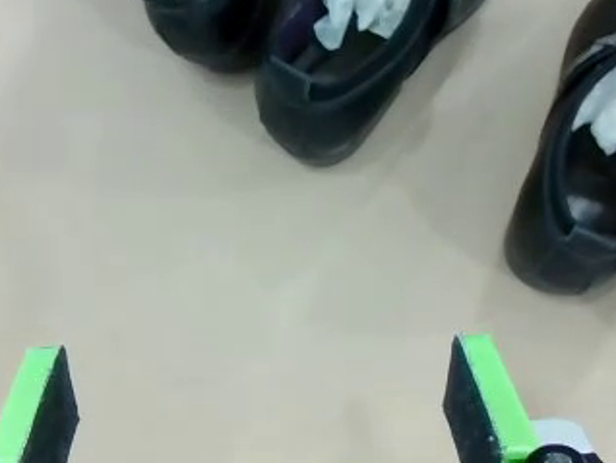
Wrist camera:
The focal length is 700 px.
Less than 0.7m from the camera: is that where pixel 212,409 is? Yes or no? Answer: yes
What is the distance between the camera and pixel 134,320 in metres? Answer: 0.423
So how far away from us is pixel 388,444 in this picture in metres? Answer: 0.398
